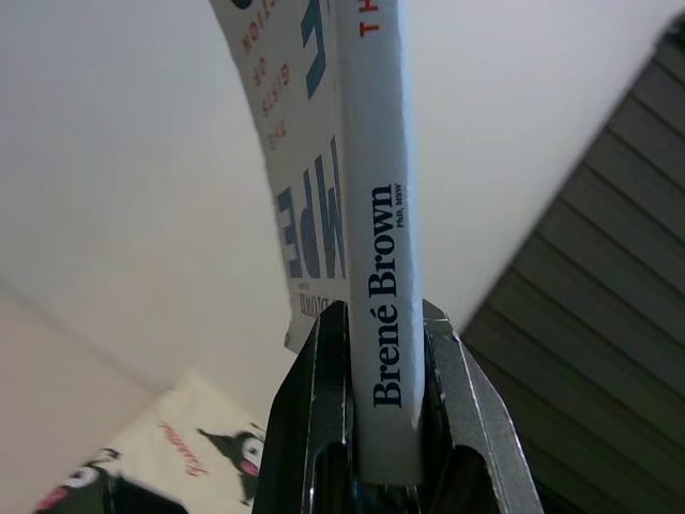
**How far away does the spot at [637, 28] sit from the point where this was shot in cm? Digits only.**
84.9

**Using depth, how far is the spot at [23, 247] from the spot at [604, 60] in cm? Digits only.**
117.8

**The spot at [442, 473] is how far from the camera in cm? Digits only.**
6.5

**Judging from the image, how far is the spot at [400, 371] from the spot at [442, 473] in cm? Digits only.**
1.6

**camera to the spot at [604, 60] distance pls
Answer in cm. Digits only.**
85.6

**What's the camera-distance offset of the spot at [23, 247] beyond the spot at [409, 109] in cm? Digits only.**
75.5

**Could you estimate how far the spot at [400, 371] is from the camera in cm? Digits only.**
6.9

